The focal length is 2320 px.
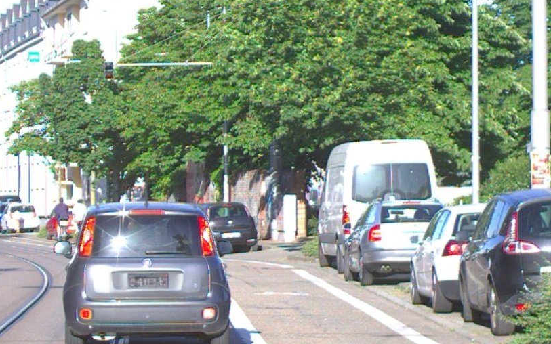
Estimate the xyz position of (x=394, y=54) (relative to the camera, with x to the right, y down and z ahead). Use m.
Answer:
(2.73, -2.68, 53.63)

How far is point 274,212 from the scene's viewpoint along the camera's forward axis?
77.7m

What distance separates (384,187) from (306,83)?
9915 mm

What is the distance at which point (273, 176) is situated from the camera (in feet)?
256

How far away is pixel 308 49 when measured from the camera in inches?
2183

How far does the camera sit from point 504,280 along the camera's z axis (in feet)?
88.2

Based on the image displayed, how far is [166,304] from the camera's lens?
2148 cm

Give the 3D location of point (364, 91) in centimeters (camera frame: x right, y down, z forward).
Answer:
(200, -180, 5246)

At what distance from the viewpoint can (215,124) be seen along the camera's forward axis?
7618 centimetres

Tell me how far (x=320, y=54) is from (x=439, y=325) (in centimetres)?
2476

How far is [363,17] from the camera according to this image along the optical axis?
5401cm

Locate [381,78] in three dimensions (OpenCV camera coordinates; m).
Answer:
(2.51, -2.20, 55.03)

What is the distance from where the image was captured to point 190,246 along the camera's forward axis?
21.7 meters

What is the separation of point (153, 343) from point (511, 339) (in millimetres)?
5653

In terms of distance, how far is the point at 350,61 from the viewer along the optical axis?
5289 centimetres
